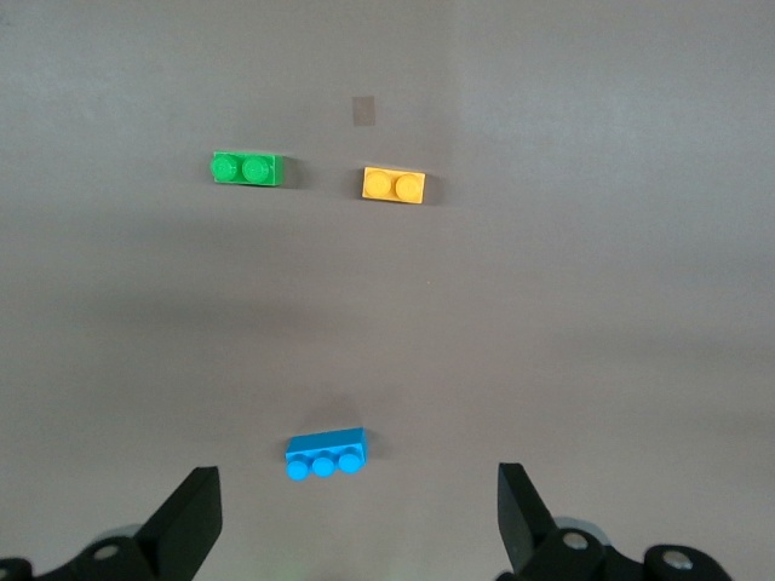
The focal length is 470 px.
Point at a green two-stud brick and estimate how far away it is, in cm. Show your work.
Pixel: (230, 166)
Endpoints: (246, 185), (247, 153)
Size in pixels = √((247 − 246)² + (185 − 153)²) = 32 px
Physical size ≈ 3.2 cm
Depth = focal length × physical size / size in pixels = 470 × 3.2 / 32 = 47.0 cm
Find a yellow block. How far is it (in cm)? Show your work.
Pixel: (383, 184)
Endpoints: (363, 181), (423, 188)
Size in pixels = √((423 − 363)² + (188 − 181)²) = 60 px
Physical size ≈ 6.1 cm
Depth = focal length × physical size / size in pixels = 470 × 6.1 / 60 = 47.8 cm
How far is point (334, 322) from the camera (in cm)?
56.5
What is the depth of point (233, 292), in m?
0.56
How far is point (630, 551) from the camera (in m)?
0.65
